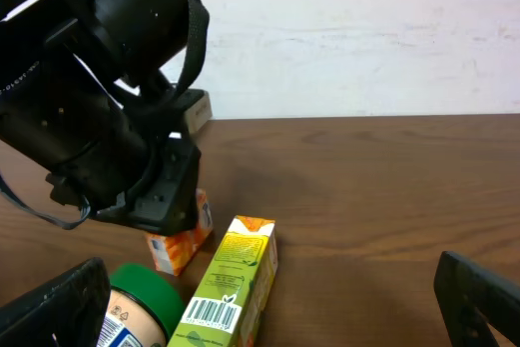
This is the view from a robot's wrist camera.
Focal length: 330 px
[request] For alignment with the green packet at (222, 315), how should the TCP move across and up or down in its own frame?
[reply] 2.8 cm left and 9.9 cm down
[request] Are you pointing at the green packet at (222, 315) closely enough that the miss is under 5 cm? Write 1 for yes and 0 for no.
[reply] 0
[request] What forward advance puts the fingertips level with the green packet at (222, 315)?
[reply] 7.4 cm
